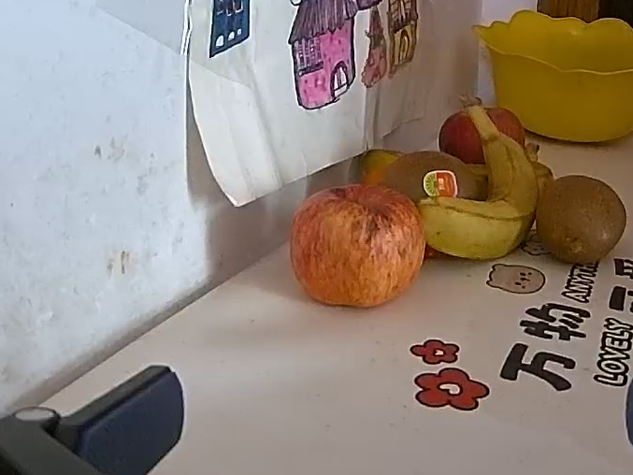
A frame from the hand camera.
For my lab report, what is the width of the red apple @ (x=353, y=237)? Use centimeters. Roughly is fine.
Somewhere near 7 centimeters.
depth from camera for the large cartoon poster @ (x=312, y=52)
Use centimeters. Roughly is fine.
It's about 42 centimeters away.
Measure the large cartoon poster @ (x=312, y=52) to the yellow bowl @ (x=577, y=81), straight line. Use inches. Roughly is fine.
I'd say 13 inches.
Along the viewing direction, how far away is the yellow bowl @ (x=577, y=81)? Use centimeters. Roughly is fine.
Roughly 65 centimeters.
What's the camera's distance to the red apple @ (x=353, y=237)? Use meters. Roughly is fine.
Looks like 0.32 meters.
